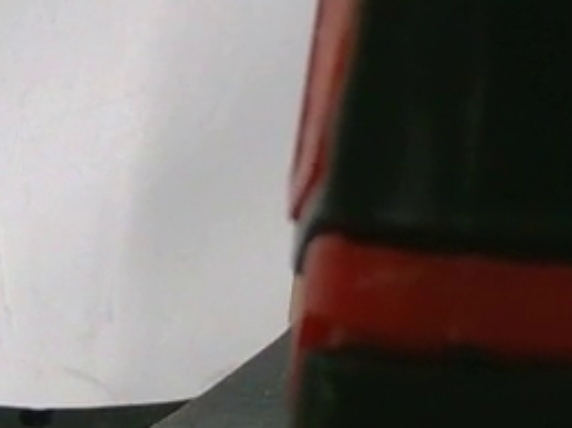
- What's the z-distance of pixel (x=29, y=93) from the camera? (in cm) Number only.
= 74.4
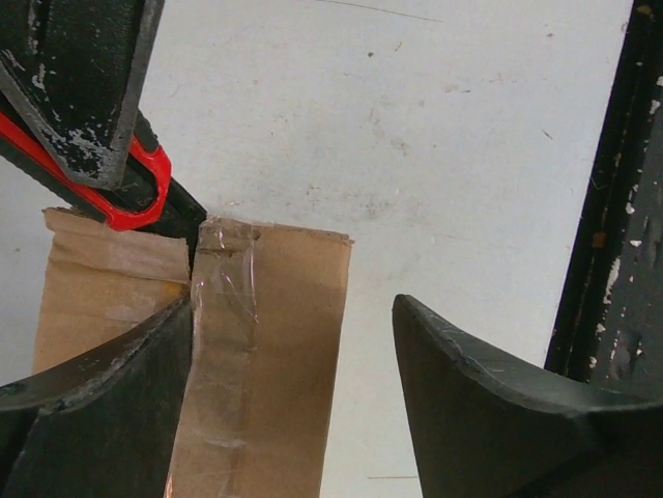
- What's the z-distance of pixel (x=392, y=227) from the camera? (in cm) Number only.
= 25.3
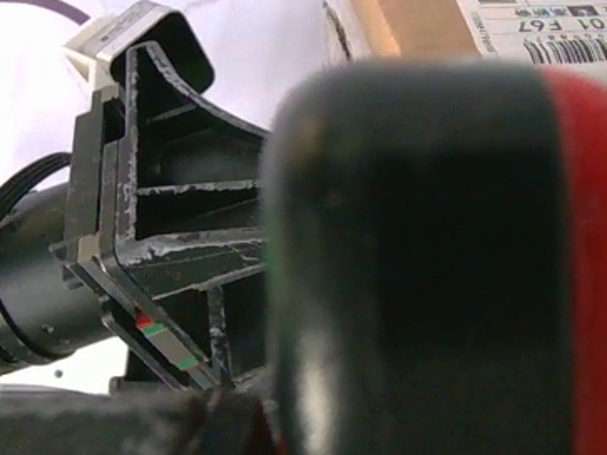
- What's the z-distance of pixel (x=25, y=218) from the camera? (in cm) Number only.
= 25.3
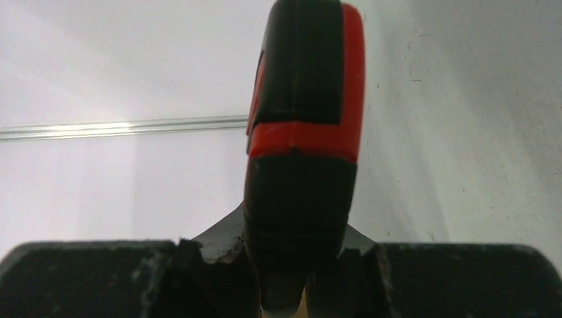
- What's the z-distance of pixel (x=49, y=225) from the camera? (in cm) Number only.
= 73.5
